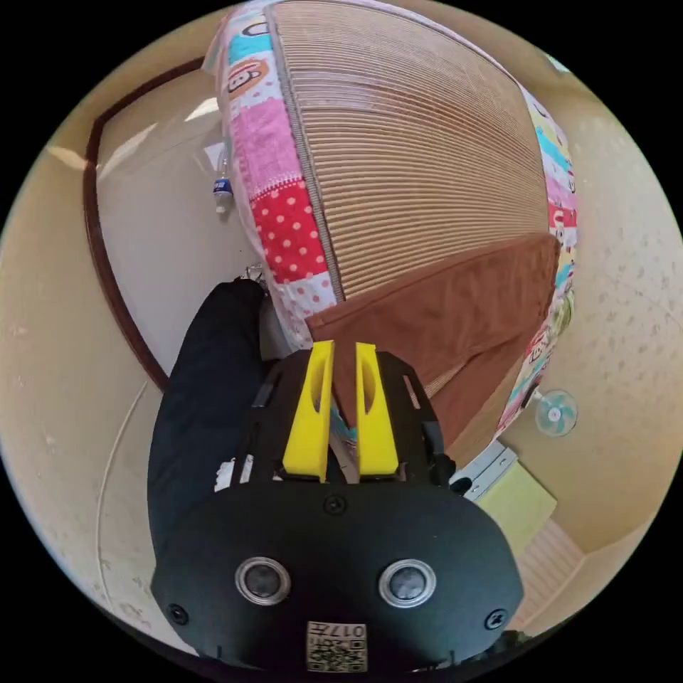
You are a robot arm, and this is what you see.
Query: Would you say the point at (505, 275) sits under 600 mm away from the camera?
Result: Yes
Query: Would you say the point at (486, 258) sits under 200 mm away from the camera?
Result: No
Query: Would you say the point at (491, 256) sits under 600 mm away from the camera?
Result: Yes
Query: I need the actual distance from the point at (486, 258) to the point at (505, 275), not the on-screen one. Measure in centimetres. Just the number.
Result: 9.4
